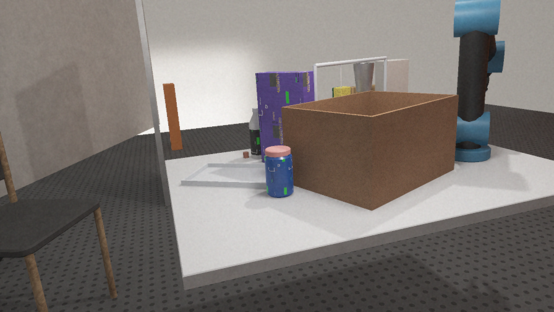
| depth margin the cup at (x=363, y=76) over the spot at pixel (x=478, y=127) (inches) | 9 |
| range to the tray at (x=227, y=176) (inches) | 47 |
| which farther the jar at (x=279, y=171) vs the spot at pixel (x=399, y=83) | spot at pixel (x=399, y=83) |
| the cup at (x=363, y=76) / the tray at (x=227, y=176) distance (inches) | 24 |
